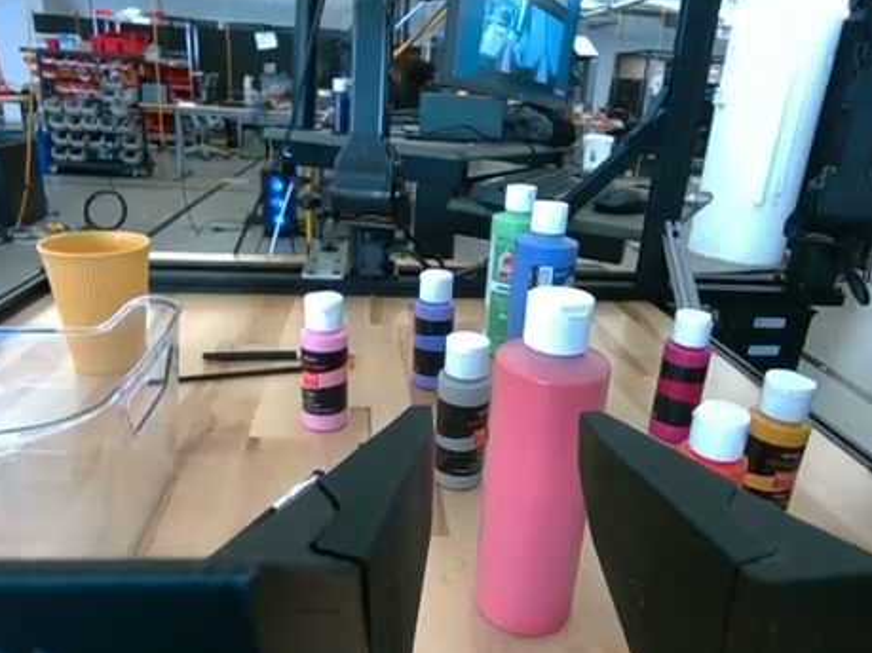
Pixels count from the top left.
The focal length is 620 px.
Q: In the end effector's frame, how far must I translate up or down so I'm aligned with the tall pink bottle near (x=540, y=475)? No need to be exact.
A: 99mm down
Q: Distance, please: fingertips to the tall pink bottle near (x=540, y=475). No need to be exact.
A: about 170mm
